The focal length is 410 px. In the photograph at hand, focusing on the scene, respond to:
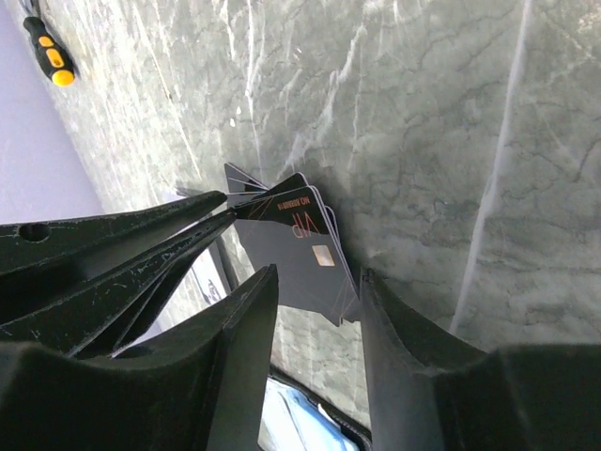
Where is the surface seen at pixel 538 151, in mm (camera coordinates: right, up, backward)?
(50, 15, -81)

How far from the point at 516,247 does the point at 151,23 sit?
8.19 inches

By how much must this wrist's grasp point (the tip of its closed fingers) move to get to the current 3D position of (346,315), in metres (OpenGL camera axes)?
(0.013, -0.020, -0.023)

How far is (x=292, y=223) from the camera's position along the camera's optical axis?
0.168 m

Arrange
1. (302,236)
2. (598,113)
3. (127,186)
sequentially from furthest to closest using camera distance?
1. (127,186)
2. (302,236)
3. (598,113)

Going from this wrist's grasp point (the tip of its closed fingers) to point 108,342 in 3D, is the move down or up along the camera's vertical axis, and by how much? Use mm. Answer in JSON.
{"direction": "down", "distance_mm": 32}

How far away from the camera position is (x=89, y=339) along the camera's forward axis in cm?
14.6

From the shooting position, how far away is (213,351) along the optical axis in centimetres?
7.7

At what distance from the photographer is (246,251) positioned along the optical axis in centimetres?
22.4

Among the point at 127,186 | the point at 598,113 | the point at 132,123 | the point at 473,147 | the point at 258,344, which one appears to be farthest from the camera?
the point at 127,186

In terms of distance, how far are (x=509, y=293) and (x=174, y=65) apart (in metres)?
0.192

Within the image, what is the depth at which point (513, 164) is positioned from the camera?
0.087 m

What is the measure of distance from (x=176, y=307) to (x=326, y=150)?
448 mm

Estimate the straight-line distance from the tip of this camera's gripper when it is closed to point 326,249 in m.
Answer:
0.013

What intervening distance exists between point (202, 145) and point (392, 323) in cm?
17.2

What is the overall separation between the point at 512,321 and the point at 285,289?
0.399 ft

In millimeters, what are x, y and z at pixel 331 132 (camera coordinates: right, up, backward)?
(10, 30, -134)

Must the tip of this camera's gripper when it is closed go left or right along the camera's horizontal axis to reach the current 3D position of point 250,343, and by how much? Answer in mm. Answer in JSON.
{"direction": "left", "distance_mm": 18}

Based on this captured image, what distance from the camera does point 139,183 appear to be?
1.301ft

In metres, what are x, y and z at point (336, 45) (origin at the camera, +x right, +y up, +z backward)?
(0.010, 0.051, -0.116)

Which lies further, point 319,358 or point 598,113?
point 319,358

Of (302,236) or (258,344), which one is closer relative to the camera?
(258,344)

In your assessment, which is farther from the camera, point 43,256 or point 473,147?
point 43,256

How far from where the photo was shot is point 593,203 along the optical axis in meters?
0.076

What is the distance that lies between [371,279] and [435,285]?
0.020m

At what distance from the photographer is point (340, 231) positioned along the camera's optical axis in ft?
0.504

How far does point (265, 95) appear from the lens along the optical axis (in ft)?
0.513
